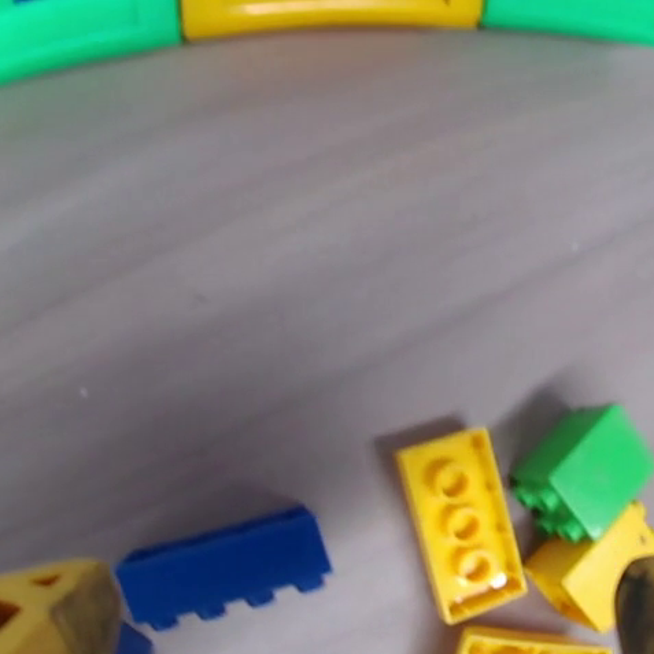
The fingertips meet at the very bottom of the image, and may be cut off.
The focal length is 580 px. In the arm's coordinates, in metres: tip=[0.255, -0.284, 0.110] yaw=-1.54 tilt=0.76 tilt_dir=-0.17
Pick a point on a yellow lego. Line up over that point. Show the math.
Yellow lego: pixel (449, 475)
Spot straight below the gripper: (314, 553)
Gap right in the image ~ 0.050 m
Gap up in the image ~ 0.023 m
Image right, in the arm's axes = (cos(yaw), sin(yaw)) = (cos(-1.54), sin(-1.54)) = (0.031, -1.000)
Image up, in the arm's axes = (-sin(yaw), cos(yaw)) = (1.000, 0.031)
Move = gap right * image right + gap up * image up = 0.050 * (0.031, -1.000) + 0.023 * (1.000, 0.031) = (0.025, -0.049) m
Goal = tip + move = (0.255, -0.284) + (0.025, -0.049) = (0.280, -0.333) m
Distance to move = sqrt(0.025**2 + (-0.049)**2) = 0.055 m
Lined up before the move (within 0.02 m)? 0.055 >= 0.02, so no
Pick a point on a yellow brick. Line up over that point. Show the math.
Yellow brick: pixel (577, 575)
Spot straight below the gripper: (314, 553)
Gap right in the image ~ 0.089 m
Gap up in the image ~ -0.014 m
Image right, in the arm's axes = (cos(yaw), sin(yaw)) = (cos(-1.54), sin(-1.54)) = (0.031, -1.000)
Image up, in the arm's axes = (-sin(yaw), cos(yaw)) = (1.000, 0.031)
Move = gap right * image right + gap up * image up = 0.089 * (0.031, -1.000) + (-0.014) * (1.000, 0.031) = (-0.011, -0.089) m
Goal = tip + move = (0.255, -0.284) + (-0.011, -0.089) = (0.244, -0.373) m
Distance to move = sqrt((-0.011)**2 + (-0.089)**2) = 0.090 m
Lined up before the move (within 0.02 m)? 0.090 >= 0.02, so no
